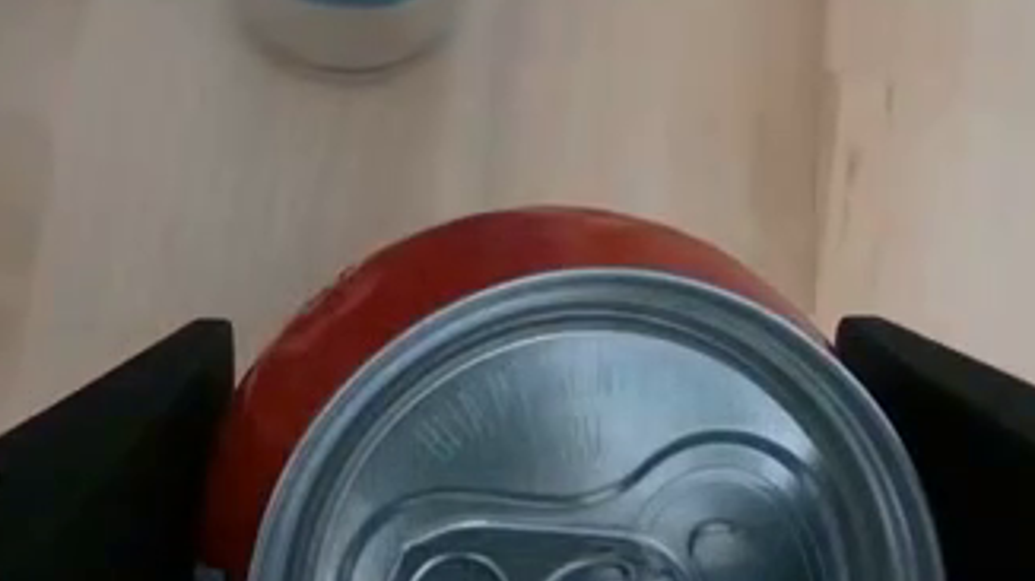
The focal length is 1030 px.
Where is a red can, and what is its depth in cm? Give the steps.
Pixel: (563, 458)
Endpoints: (210, 478), (911, 475)
Apparent size = sqrt((911 - 210)^2 + (478 - 475)^2) = 701 px
Actual size: about 5.6 cm
Depth = focal length * actual size / apparent size = 1030 * 5.6 / 701 = 8.2 cm
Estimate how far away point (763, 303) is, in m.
0.081
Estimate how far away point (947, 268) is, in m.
0.296
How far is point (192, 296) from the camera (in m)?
0.225
